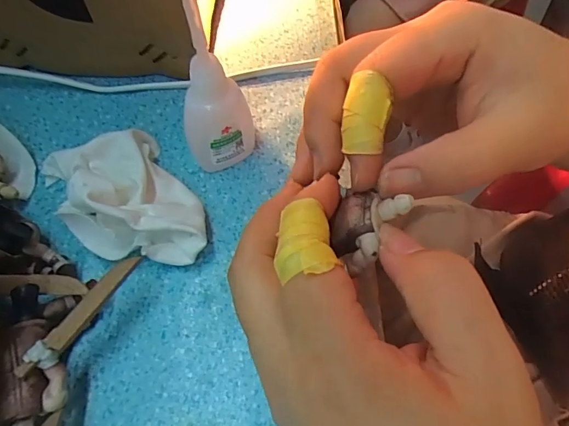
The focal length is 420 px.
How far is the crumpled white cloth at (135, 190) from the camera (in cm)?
20.3
